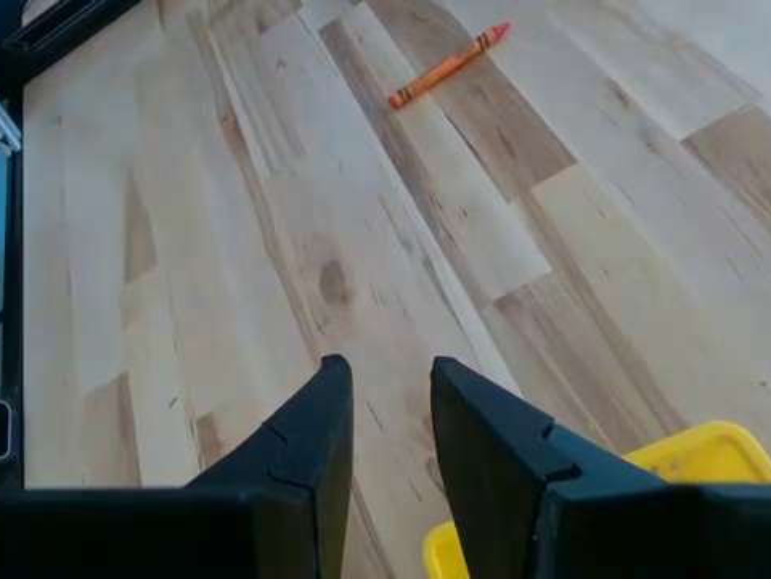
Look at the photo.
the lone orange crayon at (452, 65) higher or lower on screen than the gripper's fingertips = higher
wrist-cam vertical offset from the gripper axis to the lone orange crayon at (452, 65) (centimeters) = 7.4 up
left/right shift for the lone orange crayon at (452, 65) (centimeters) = 5.7 right
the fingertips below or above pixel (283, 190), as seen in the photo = below
